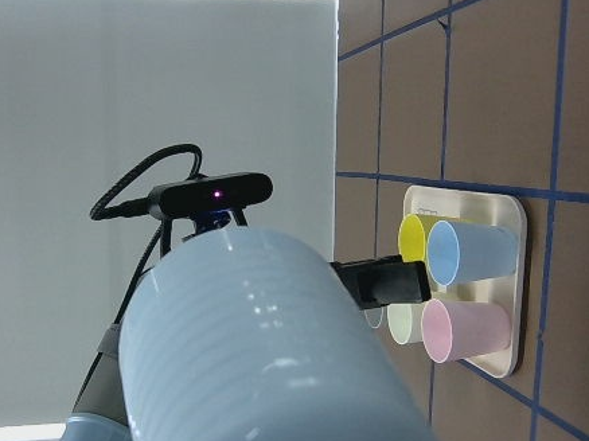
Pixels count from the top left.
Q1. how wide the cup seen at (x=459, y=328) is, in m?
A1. 0.065 m

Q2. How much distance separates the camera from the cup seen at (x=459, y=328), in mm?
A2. 720 mm

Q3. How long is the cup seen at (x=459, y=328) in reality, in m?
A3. 0.101 m

